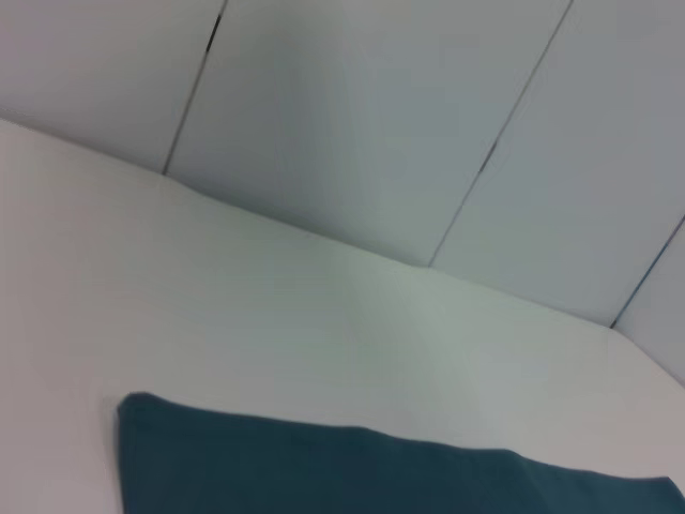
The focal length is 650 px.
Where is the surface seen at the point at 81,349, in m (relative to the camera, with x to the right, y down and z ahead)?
(-0.165, 0.058, 0.429)

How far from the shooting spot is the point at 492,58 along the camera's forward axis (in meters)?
0.83

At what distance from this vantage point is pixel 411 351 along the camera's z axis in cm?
65.2

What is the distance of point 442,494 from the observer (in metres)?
0.46

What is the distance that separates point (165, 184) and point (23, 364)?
40.7cm

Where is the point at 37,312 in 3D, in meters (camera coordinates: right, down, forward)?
(-0.201, 0.034, 0.445)

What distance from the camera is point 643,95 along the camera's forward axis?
908 mm

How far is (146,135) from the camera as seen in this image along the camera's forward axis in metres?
0.77

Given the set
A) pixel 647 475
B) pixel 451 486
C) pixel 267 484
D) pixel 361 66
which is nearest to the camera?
pixel 267 484

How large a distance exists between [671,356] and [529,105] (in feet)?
1.46

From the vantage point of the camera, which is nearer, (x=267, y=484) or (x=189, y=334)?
(x=267, y=484)

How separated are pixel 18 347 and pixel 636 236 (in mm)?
903

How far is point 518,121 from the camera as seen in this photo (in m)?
0.88

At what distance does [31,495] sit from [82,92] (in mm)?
531

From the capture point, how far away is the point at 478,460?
1.665 feet

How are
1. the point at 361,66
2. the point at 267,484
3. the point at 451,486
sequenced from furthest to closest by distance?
the point at 361,66 → the point at 451,486 → the point at 267,484

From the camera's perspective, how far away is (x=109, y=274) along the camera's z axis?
530 mm

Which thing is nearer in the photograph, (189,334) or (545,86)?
(189,334)

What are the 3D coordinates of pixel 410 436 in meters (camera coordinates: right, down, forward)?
(0.058, 0.136, 0.508)

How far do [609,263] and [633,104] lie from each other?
251mm

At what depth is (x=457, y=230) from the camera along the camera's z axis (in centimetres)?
92.6

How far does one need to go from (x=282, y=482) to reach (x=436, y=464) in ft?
0.46

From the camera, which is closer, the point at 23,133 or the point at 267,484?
the point at 267,484
